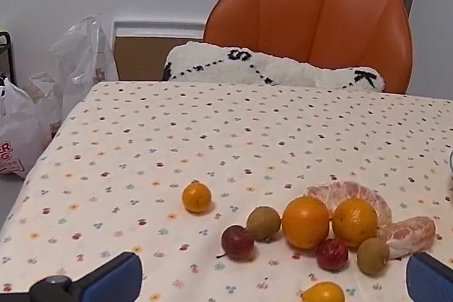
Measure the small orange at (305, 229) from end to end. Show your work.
Real size: about 4.2 cm
Endpoints: (305, 196), (305, 249)
Size in the image = 249 - 196 = 53 px
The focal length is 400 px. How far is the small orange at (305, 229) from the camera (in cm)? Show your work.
Distance from the camera = focal length * real size / size in the image = 400 * 4.2 / 53 = 31.7 cm
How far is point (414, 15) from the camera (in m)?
1.801
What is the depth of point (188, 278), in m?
0.280
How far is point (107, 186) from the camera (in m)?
0.354
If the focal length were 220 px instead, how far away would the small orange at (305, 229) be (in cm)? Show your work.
Distance from the camera = focal length * real size / size in the image = 220 * 4.2 / 53 = 17.4 cm
